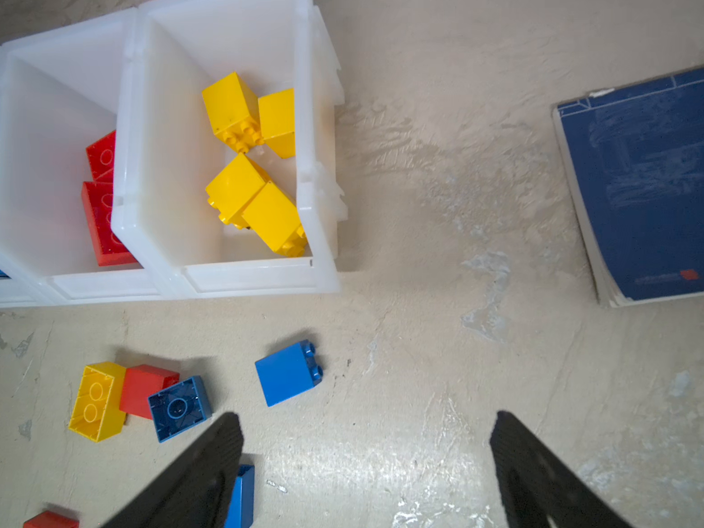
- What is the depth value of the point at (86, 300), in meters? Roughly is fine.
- It's about 0.25 meters away.
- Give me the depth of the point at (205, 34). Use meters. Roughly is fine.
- About 0.21 meters from the camera.
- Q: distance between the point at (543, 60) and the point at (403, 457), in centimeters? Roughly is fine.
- It's about 28 centimeters.
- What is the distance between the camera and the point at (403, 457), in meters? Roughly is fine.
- Its depth is about 0.21 meters.
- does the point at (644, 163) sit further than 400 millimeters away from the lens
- No.
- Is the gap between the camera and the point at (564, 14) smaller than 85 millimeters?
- No.
